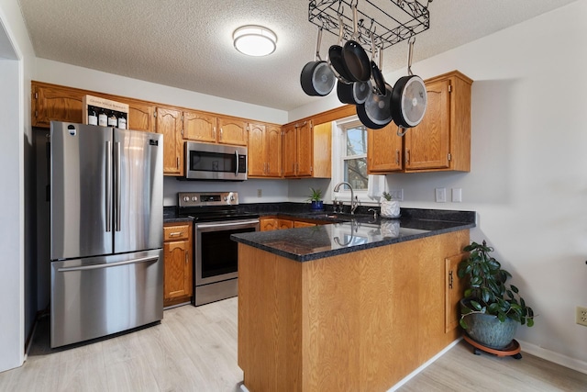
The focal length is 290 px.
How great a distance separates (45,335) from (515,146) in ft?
13.3

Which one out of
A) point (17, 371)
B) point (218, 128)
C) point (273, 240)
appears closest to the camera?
point (273, 240)

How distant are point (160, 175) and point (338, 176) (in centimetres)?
216

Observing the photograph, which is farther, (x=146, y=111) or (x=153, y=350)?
(x=146, y=111)

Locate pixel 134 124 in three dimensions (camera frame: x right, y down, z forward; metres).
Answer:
(-1.65, -0.74, 2.97)

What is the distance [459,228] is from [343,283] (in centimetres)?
129

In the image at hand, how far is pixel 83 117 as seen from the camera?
2.54 m

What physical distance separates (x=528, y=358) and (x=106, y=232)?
3305 millimetres

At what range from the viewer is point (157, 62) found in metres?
2.79

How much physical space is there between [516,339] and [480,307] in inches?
20.9

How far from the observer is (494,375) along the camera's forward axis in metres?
1.84

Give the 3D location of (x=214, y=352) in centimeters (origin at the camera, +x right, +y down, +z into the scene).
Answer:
(-59, 116, 214)

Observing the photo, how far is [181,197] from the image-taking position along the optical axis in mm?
3465

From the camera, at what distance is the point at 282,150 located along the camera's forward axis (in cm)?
416

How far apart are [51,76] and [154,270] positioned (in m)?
2.10

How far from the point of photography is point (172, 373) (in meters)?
1.90

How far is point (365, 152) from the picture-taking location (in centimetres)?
351

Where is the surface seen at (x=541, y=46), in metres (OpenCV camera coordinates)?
(1.78, -1.07, 2.06)

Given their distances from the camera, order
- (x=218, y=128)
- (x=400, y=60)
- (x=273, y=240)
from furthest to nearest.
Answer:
(x=218, y=128) > (x=400, y=60) > (x=273, y=240)

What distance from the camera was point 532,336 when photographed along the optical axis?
212 centimetres

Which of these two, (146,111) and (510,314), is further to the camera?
(146,111)

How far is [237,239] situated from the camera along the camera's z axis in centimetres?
159

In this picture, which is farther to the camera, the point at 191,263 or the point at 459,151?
the point at 191,263
